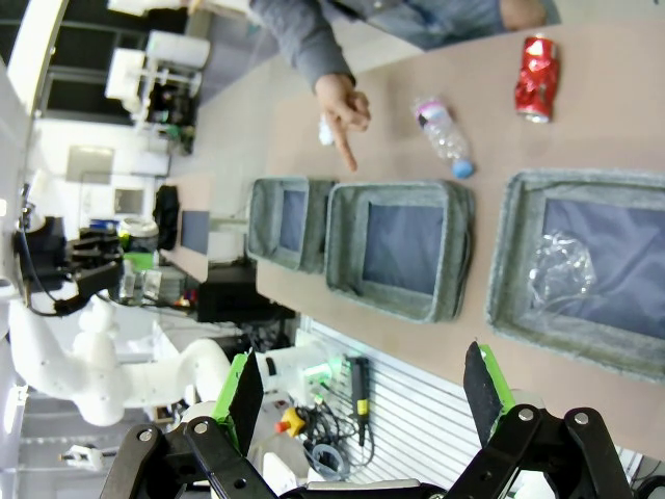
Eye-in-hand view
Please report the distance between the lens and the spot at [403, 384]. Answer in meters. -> Depth: 0.887 meters.
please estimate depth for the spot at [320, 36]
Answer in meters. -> That's 0.589 meters.
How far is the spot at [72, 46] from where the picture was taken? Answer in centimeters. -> Its depth is about 494.3 centimeters.
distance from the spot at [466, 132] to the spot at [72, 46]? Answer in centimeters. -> ~747.1 centimeters
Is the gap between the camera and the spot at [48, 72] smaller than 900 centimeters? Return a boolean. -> true
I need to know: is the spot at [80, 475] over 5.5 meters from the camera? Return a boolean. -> false
